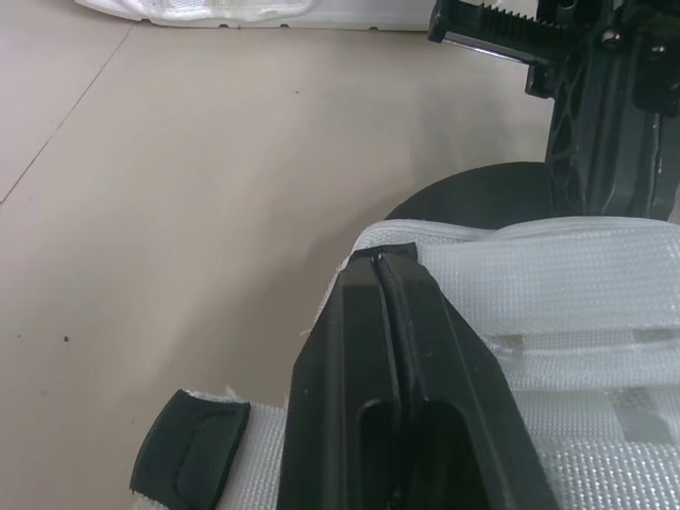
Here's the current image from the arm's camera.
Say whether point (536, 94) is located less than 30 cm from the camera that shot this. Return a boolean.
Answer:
true
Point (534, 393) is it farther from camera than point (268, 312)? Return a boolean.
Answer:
false
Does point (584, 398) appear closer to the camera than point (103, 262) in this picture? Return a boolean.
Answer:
true
